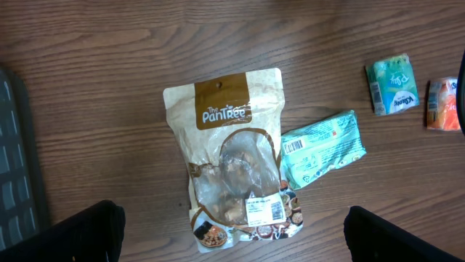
Compared to 160 millimetres, is the packet at (x=322, y=145) wider?
No

Estimate how far from the lens the packet at (x=322, y=145) is.
The packet at (x=322, y=145) sits about 320 millimetres away.

